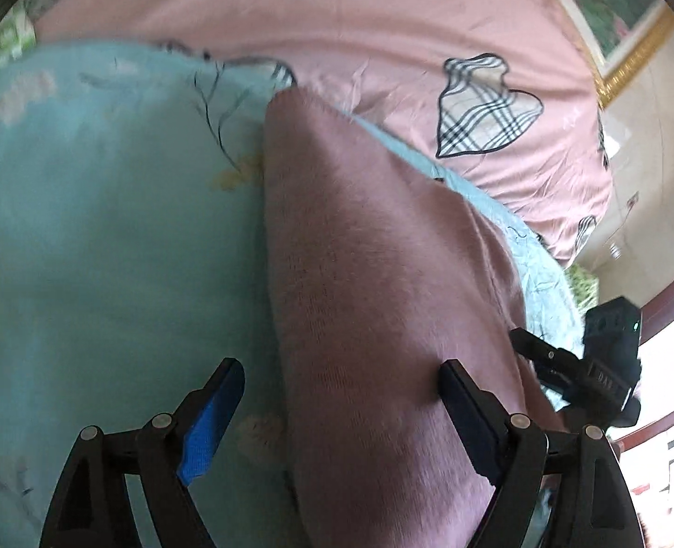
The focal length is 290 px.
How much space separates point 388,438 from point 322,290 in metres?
0.064

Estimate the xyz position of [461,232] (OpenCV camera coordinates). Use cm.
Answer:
(9.6, -3.3, 20.6)

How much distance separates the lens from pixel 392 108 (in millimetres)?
298

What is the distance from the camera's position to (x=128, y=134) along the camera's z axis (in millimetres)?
136

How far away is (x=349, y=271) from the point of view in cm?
12.1

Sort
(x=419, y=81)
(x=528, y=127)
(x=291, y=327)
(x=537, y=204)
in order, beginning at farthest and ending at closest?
1. (x=537, y=204)
2. (x=528, y=127)
3. (x=419, y=81)
4. (x=291, y=327)

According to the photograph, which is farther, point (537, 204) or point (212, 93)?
point (537, 204)

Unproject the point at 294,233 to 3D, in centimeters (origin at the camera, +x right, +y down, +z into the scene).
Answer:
(-2.0, -1.9, 13.4)

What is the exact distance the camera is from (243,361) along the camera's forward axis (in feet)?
0.432

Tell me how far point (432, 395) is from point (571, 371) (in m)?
0.147

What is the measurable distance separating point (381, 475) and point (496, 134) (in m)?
0.445

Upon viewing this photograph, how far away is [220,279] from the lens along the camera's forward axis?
0.464ft

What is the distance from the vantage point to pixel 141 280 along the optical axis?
11.9 centimetres

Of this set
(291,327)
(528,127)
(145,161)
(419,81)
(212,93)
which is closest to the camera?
(291,327)

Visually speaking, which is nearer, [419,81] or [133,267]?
[133,267]

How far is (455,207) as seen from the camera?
0.217 m

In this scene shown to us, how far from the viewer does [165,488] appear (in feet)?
0.142

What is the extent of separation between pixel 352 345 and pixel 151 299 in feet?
0.322

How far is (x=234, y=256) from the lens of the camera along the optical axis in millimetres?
150

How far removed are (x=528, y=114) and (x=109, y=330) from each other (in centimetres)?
53.2

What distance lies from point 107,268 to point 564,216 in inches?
30.44

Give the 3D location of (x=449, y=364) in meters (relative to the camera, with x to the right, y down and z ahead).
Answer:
(0.045, 0.036, 0.104)

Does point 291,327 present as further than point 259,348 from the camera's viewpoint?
No
